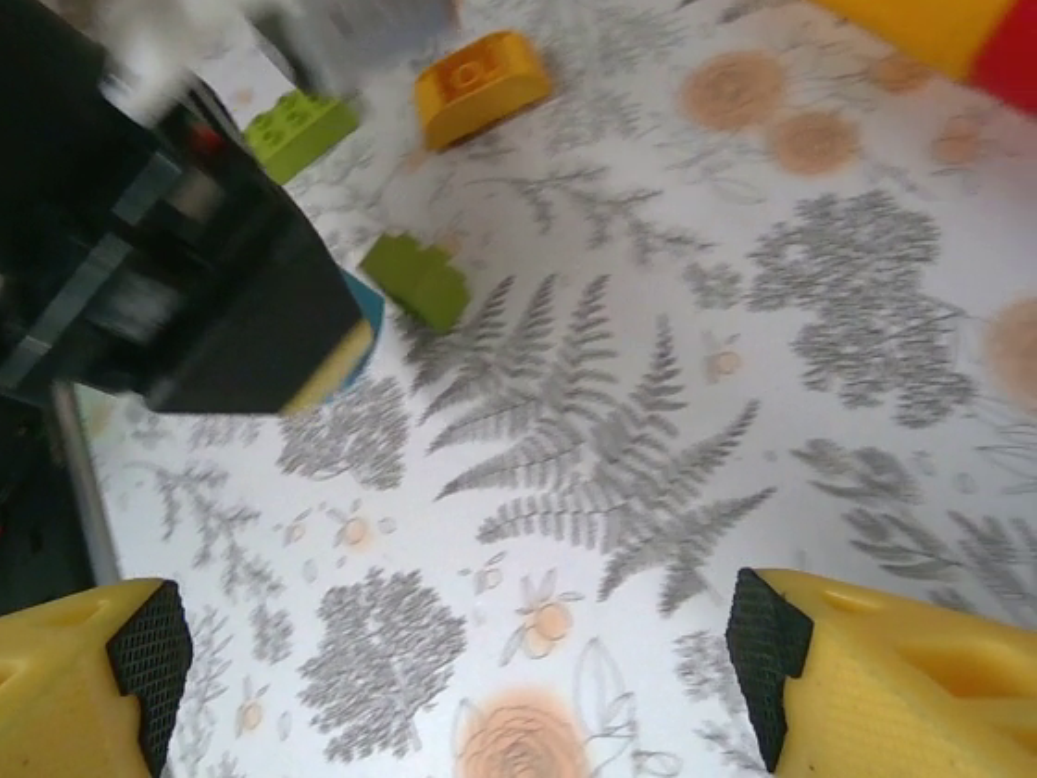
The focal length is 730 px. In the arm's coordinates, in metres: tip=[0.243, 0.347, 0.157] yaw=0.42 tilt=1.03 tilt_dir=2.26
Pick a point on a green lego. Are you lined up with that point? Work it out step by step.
Green lego: pixel (415, 280)
Going straight down, the gripper lands at: (656, 688)
Gap right in the picture: about -0.060 m
Gap up in the picture: about 0.136 m
Picture right, in the arm's axes = (cos(yaw), sin(yaw)) = (cos(0.42), sin(0.42)) = (0.913, 0.408)
Picture up, in the arm's axes = (-sin(yaw), cos(yaw)) = (-0.408, 0.913)
Move = gap right * picture right + gap up * picture up = -0.060 * (0.913, 0.408) + 0.136 * (-0.408, 0.913) = (-0.110, 0.100) m
Goal = tip + move = (0.243, 0.347) + (-0.110, 0.100) = (0.133, 0.447) m
Length of the move = sqrt((-0.110)^2 + 0.100^2) = 0.149 m
Lined up (within 0.02 m)? 0.149 >= 0.02, so no
